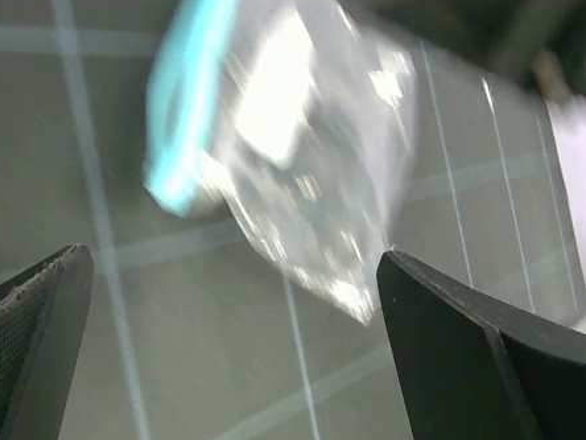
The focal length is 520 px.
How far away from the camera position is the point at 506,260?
511mm

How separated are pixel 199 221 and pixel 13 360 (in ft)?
0.62

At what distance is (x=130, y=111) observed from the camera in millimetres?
260

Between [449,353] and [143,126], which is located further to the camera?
[143,126]

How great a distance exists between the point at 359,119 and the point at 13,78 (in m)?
0.24

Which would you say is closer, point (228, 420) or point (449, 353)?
point (449, 353)

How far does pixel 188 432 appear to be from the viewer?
0.863ft

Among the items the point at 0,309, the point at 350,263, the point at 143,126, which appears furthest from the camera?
the point at 350,263

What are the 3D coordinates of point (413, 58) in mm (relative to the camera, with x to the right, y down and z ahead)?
(102, -137, 445)

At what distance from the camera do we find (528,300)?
531mm

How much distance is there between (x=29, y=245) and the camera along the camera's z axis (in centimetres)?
22.0

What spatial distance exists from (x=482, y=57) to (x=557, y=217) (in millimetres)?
443

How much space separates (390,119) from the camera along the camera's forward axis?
16.19 inches

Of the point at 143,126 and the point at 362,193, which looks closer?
the point at 143,126

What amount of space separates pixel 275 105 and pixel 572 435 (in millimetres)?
282

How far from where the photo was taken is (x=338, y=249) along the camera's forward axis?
1.162 ft

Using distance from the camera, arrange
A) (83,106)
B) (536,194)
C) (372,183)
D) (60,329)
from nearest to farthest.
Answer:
(60,329)
(83,106)
(372,183)
(536,194)

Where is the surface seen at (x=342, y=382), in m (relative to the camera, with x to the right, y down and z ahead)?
(0.031, 0.105, 0.343)

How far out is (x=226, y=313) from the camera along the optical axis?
287mm

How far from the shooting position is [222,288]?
0.29 metres

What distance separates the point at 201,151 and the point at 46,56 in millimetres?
86

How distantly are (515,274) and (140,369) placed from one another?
39.5cm

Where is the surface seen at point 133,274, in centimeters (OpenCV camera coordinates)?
(-7.9, 2.7, 25.2)
